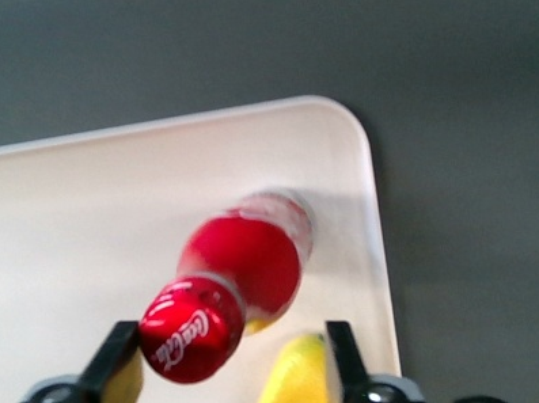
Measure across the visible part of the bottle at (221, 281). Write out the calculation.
Actual span ≈ 4.6 cm
Edge pixels: (179, 256), (278, 316)
Span in pixels = √((278 - 179)² + (316 - 256)²) = 116 px
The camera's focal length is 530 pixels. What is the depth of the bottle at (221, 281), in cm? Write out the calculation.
Distance = focal length × actual span / span in pixels = 530 × 4.6 / 116 = 21.0 cm
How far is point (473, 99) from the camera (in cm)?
31.3
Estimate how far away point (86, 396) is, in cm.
11.0
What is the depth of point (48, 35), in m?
0.358
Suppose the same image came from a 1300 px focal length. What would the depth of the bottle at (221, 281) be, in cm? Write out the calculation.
Distance = focal length × actual span / span in pixels = 1300 × 4.6 / 116 = 51.6 cm
